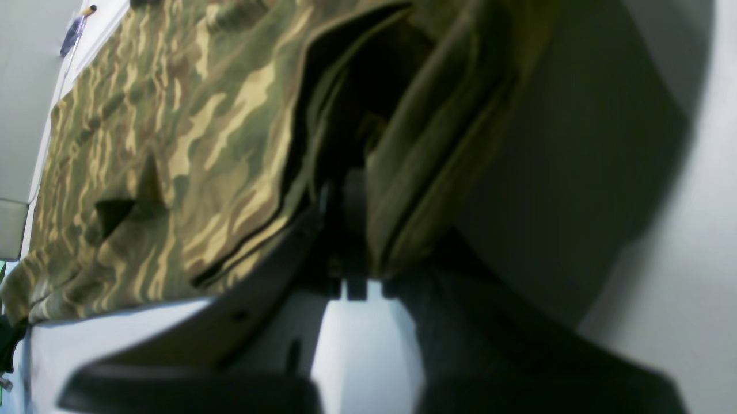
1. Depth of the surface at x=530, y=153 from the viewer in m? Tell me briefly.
I'd say 0.11 meters.
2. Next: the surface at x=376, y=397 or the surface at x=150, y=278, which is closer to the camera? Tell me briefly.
The surface at x=376, y=397 is in front.
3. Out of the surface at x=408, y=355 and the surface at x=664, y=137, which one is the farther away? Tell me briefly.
The surface at x=408, y=355 lies farther out.
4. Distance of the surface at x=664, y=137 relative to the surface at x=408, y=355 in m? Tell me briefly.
approx 0.11 meters
